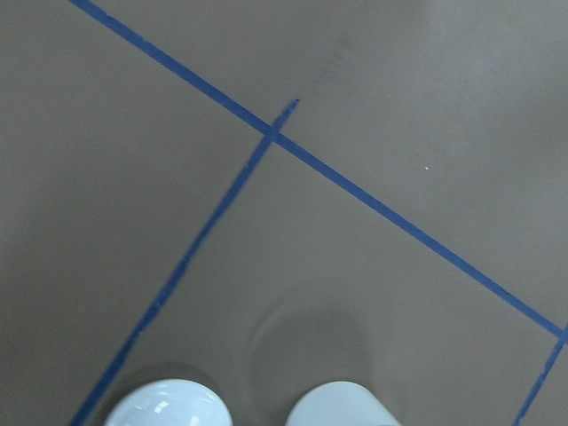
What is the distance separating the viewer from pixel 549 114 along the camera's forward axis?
0.436 meters

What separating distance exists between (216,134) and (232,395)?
0.761 feet

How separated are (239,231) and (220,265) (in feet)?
0.113

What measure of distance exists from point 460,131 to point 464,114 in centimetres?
1.8

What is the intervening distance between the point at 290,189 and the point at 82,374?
0.768 feet

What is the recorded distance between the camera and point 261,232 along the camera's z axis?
37.0 cm

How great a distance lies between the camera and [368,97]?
389 mm

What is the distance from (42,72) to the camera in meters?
0.327

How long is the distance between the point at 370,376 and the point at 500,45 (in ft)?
1.174

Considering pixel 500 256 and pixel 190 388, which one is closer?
pixel 190 388

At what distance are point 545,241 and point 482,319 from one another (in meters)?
0.110

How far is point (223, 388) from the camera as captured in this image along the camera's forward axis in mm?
367

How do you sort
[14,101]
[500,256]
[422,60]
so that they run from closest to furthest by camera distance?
[14,101] → [422,60] → [500,256]

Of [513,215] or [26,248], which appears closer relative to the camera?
[26,248]

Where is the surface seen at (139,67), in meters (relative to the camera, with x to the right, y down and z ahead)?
(-0.120, -0.123, 0.343)

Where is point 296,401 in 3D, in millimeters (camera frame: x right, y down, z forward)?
(12, 173, 384)

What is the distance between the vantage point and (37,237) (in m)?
0.328

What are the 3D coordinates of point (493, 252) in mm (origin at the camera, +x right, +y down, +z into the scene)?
(216, 38, 427)

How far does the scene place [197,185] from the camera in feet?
1.166

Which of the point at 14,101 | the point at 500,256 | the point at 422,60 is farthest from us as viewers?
the point at 500,256

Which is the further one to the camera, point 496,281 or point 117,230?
point 496,281

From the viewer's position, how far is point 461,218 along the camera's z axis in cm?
41.7

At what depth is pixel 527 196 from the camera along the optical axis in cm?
43.4
